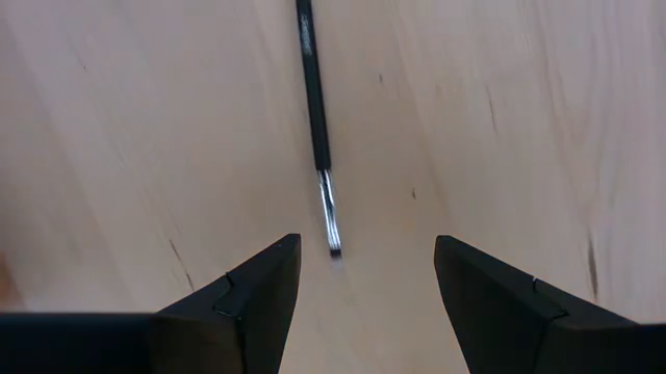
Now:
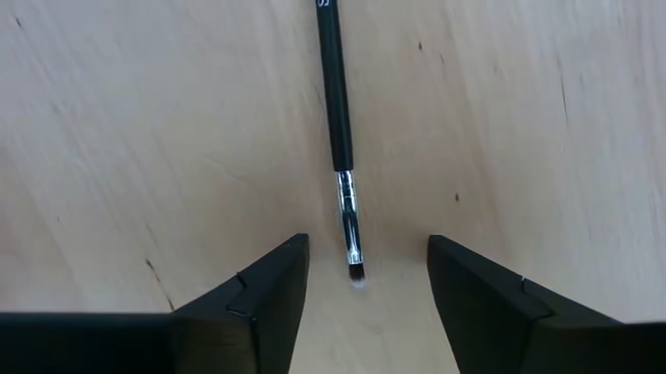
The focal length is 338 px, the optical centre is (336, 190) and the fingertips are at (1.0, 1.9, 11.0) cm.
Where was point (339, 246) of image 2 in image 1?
[321, 230]
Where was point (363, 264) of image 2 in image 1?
[341, 249]
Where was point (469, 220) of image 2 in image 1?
[423, 211]
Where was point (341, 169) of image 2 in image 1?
[322, 169]
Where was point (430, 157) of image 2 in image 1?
[390, 160]
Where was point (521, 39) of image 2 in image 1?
[457, 71]
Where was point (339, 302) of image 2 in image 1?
[323, 281]
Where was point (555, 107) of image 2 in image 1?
[485, 121]
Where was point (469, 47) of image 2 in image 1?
[418, 77]
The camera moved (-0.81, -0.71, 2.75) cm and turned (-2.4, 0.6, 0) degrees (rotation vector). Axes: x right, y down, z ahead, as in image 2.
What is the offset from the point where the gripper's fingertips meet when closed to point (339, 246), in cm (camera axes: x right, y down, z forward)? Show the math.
Same point in image 1: (321, 230)
Lens distortion: small
Without the rotation = (321, 230) rotated by (2.4, -0.6, 0) degrees = (318, 216)
Parallax in y = 216 - 246 = -30 px
Pixels from centre = 216 - 190 = 26 px
Depth = (focal length · move down - pixels from centre · move ahead) / parallax = (338 · (-0.71) - 26 · 2.75) / (-30) = (-239.98 - 71.5) / (-30) = -311.48 / (-30) = 10.4 cm
Right of the camera = (x - centre x) · depth / focal length = (339 - 336) · 10.4 / 338 = 0.1 cm
Down from the camera = (y - centre y) · depth / focal length = (246 - 190) · 10.4 / 338 = 1.7 cm
From the fingertips = (right, down, depth) - fingertips = (0.1, 1.7, 10.4) - (1.0, 1.9, 11.0) = (-0.9, -0.2, -0.6) cm
Between the fingers? yes
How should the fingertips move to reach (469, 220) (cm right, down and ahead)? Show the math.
Same point in image 1: (423, 211)
Lens distortion: small
Without the rotation = (423, 211) rotated by (2.4, -0.6, 0) degrees = (419, 197)
Parallax in x = 419 - 469 = -50 px
Pixels from centre = 419 - 336 = 83 px
Depth = (focal length · move right - pixels from centre · move ahead) / parallax = (338 · (-0.81) - 83 · 2.75) / (-50) = (-273.78 - 228.25) / (-50) = -502.03 / (-50) = 10.0 cm
Right of the camera = (x - centre x) · depth / focal length = (469 - 336) · 10.0 / 338 = 3.9 cm
Down from the camera = (y - centre y) · depth / focal length = (220 - 190) · 10.0 / 338 = 0.9 cm
From the fingertips = (right, down, depth) - fingertips = (3.9, 0.9, 10.0) - (1.0, 1.9, 11.0) = (2.9, -1.0, -1.0) cm
Between the fingers? maybe
